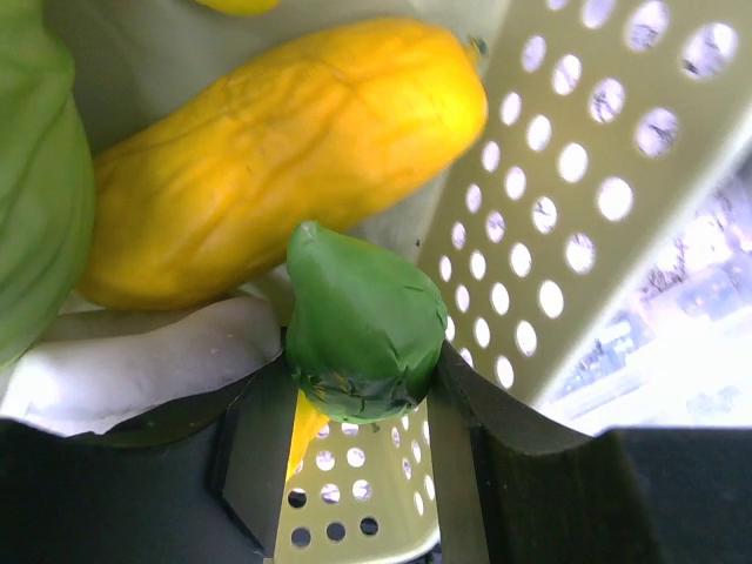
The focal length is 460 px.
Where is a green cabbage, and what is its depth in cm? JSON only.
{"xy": [45, 159], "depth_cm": 6.9}
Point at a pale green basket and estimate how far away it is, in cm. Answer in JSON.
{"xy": [531, 270], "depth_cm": 12.4}
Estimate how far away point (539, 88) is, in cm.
11.7
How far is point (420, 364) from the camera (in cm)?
10.9
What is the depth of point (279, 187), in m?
0.105
